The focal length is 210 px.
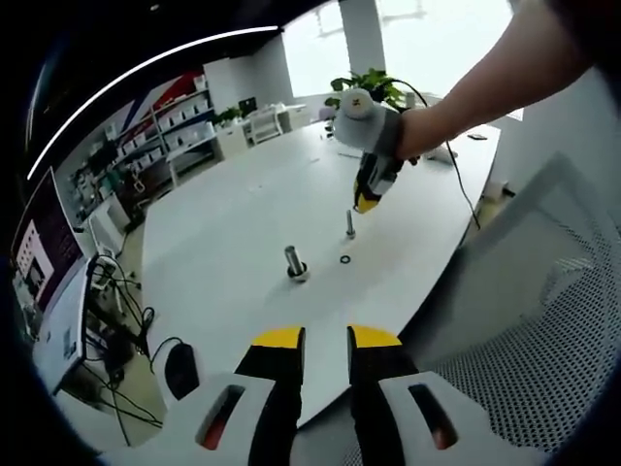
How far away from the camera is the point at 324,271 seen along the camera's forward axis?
1.187 ft

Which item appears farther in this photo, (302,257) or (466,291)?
(302,257)

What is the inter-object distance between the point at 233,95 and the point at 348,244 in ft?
19.61

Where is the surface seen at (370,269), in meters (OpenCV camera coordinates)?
(0.084, 0.059, 0.349)

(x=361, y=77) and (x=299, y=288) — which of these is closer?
(x=299, y=288)

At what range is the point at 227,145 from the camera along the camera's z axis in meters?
2.69

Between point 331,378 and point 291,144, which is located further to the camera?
point 291,144

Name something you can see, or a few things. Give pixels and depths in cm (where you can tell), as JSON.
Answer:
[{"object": "cable", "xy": [461, 184]}, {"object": "grey mesh chair", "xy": [543, 320]}, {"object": "loose washer", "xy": [345, 259], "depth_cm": 37.5}, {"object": "white table", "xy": [243, 214], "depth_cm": 55.4}, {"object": "larger stud", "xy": [295, 263], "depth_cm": 33.0}]

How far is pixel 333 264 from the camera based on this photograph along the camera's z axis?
1.215 feet

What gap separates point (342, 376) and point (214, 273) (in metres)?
0.33

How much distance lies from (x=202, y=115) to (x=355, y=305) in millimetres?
5886

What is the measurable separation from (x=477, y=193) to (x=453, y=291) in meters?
0.37

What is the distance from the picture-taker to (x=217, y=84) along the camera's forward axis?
3838mm

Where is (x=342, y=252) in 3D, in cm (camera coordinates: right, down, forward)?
(3.8, 3.3, 38.9)

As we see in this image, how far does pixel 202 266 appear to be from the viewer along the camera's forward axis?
41.9cm

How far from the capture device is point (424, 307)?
0.28 m

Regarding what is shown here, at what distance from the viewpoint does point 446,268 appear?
323 mm

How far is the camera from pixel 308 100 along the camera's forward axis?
12.301 ft
